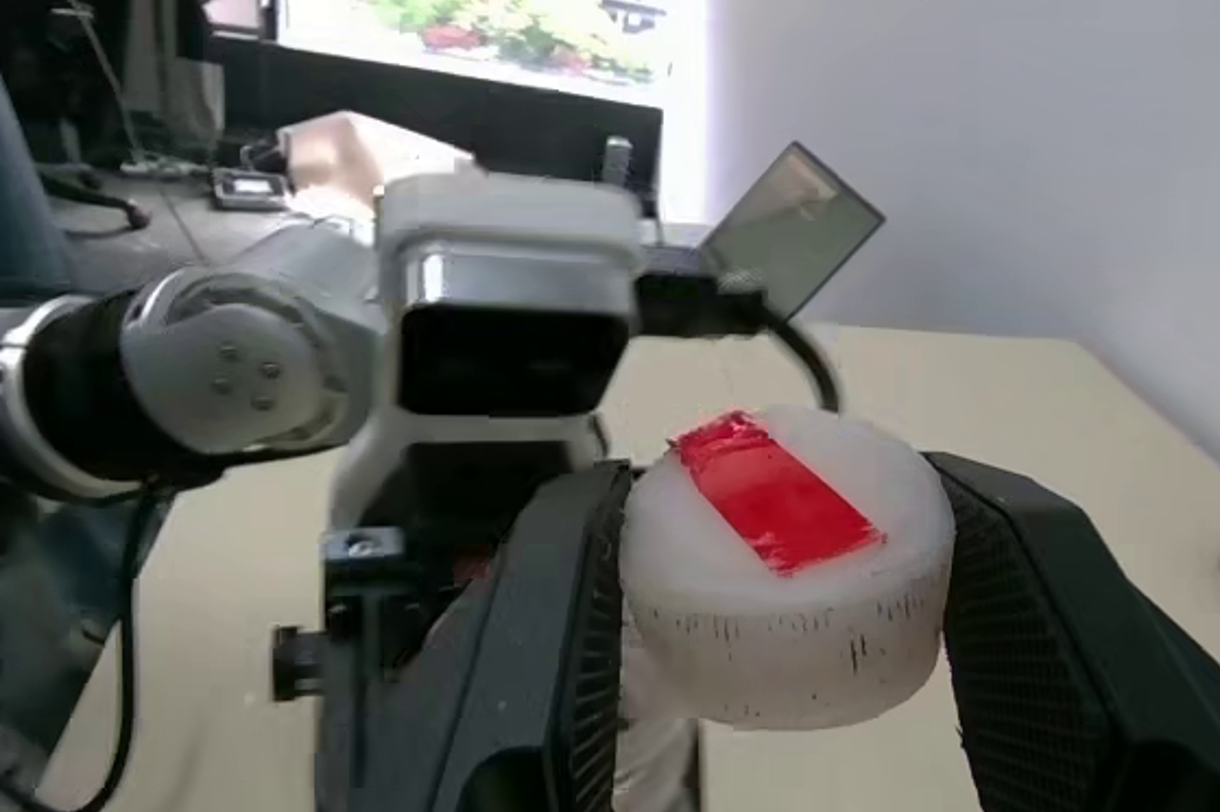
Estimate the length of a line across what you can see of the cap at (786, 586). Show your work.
Real size ~ 3.5 cm
Edge pixels: (786, 409), (786, 730)
Apparent size = 730 - 409 = 321 px
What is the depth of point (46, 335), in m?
0.27
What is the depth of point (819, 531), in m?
0.09
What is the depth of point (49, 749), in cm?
33.6
